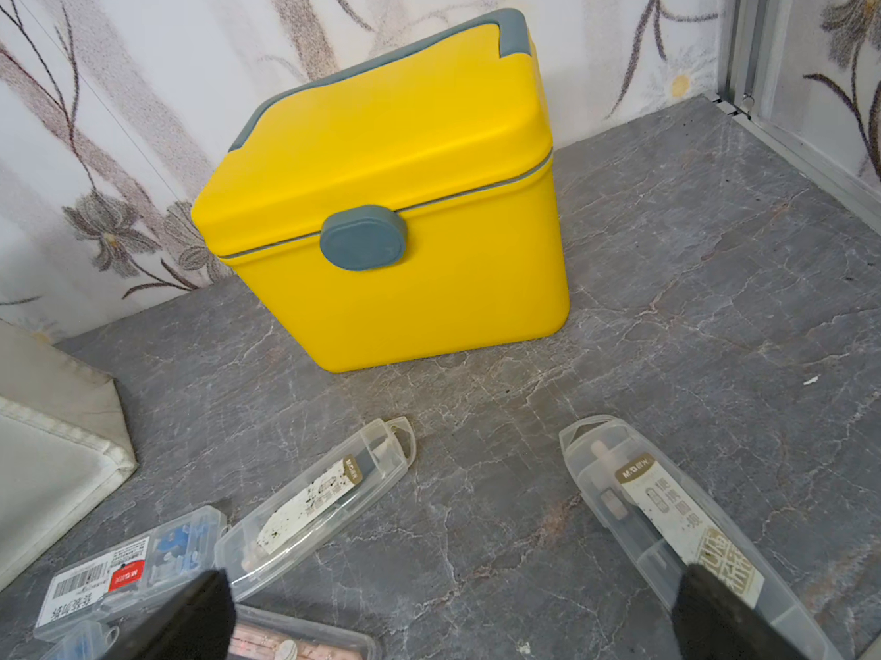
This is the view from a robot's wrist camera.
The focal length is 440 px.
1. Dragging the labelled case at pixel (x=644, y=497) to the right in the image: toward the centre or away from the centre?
Away from the centre
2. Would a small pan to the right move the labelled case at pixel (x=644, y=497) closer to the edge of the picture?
No
